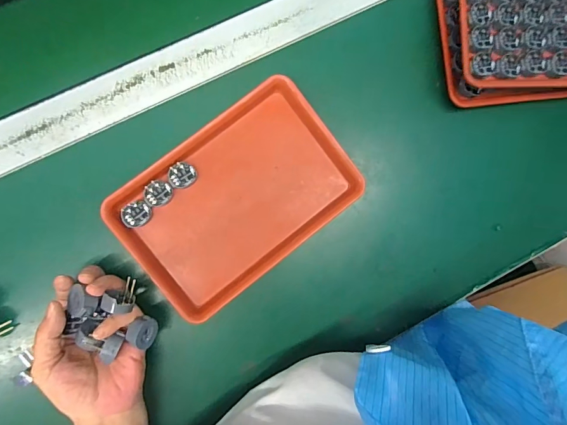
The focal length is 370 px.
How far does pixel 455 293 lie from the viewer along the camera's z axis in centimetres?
43.1

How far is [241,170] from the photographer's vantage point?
40.0 cm

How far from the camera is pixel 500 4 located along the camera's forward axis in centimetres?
39.7

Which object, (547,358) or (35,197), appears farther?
(35,197)

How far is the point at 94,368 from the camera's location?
338 millimetres

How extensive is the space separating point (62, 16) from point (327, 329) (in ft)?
1.46

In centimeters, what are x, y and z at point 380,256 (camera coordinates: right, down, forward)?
(11.1, 5.1, 42.8)

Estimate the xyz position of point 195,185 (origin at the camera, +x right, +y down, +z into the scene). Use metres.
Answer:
(-0.093, -0.029, 0.395)

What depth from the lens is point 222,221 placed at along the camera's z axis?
40.3 cm

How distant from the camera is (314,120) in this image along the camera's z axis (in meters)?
0.40

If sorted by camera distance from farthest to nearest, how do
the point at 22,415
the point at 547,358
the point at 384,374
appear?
1. the point at 22,415
2. the point at 384,374
3. the point at 547,358

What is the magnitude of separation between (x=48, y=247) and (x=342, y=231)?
0.31m

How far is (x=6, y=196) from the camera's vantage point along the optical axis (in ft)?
1.23

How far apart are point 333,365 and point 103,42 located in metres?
0.42

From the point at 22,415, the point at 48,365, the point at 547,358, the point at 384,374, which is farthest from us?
the point at 22,415

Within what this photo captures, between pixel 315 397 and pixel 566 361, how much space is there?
17.3cm

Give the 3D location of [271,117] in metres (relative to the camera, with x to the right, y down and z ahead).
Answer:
(-0.013, -0.102, 0.398)

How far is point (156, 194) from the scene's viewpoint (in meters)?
0.38

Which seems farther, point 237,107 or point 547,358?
point 237,107

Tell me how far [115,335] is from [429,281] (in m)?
0.34

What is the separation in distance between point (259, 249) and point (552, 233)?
0.35 m

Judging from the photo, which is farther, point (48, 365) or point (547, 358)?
point (48, 365)

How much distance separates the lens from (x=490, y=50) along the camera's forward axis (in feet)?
1.30
